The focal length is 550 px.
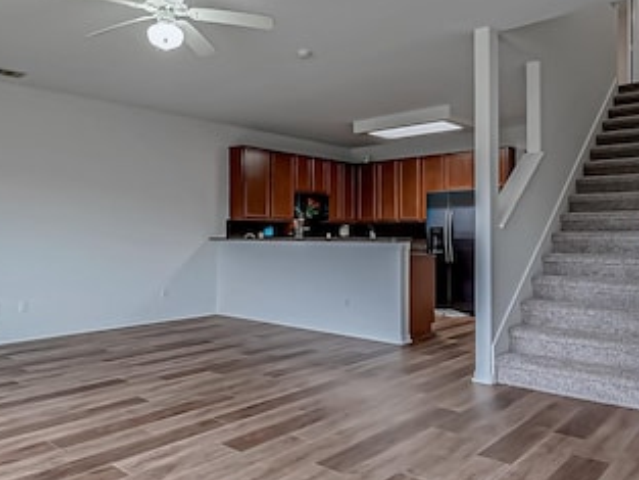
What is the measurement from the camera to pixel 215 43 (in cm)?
422

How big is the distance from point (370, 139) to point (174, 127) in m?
3.24

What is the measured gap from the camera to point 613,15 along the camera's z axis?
21.1 ft

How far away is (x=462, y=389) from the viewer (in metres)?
4.05

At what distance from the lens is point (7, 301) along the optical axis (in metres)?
5.39

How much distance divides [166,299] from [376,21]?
439cm

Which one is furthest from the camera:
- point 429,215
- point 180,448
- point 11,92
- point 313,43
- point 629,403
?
point 429,215

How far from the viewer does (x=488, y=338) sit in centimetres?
419

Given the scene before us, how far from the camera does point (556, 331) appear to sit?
170 inches

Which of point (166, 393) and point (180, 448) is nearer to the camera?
point (180, 448)

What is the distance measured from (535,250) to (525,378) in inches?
50.5

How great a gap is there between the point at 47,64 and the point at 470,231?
5549 mm

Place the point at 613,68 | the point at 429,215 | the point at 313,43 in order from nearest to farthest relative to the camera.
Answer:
the point at 313,43, the point at 613,68, the point at 429,215

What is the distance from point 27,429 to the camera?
312 centimetres

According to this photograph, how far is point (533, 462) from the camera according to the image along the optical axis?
2.80m

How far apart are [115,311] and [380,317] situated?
306cm

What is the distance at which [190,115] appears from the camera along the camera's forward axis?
6.86 metres

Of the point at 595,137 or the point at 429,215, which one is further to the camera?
the point at 429,215

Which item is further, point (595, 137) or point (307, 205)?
point (307, 205)

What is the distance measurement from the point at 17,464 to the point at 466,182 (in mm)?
6574

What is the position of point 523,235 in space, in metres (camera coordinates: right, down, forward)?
(1.71, -0.04, 4.68)

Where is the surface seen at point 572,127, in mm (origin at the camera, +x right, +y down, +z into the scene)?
(2563, -1152, 5651)

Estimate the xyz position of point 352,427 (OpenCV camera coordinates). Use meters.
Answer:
(0.18, 1.10, 3.25)
